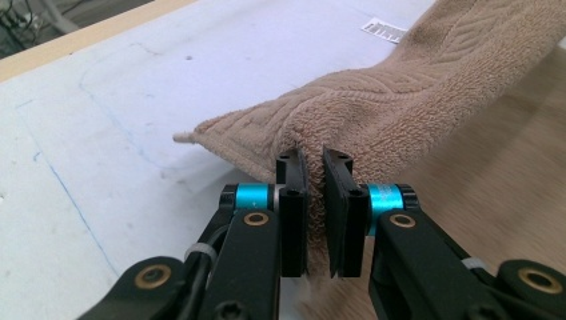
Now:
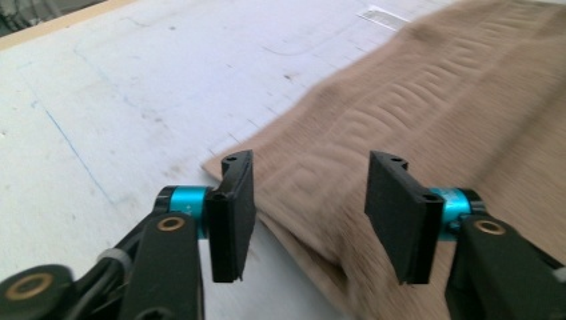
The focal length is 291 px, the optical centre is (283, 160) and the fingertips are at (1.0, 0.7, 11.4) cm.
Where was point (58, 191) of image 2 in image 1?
[68, 280]
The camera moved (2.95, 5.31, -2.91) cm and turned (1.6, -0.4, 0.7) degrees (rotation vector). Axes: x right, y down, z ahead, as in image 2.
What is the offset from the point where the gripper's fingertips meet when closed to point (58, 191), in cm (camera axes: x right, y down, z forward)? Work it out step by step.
In image 1: (68, 280)
Lens distortion: small
Corrected for the turn = (68, 280) rotated by (-1.6, 0.4, -0.7) degrees = (70, 292)
Disparity in y = 292 − 191 = 101 px
Pixels from centre = 292 − 160 = 132 px
Depth = (focal length × move down − pixels from centre × move ahead) ÷ disparity = (291 × 5.31 − 132 × (-2.91)) ÷ 101 = (1545.21 − (-384.12)) ÷ 101 = 1929.33 ÷ 101 = 19.1 cm
Right of the camera ≈ -15.0 cm
Down from the camera ≈ 2.1 cm
Offset = (right, down, depth) − fingertips = (-15.0, 2.1, 19.1) − (1.0, 0.7, 11.4) = (-16.0, 1.4, 7.7) cm
Is that point where the fingertips would close? no
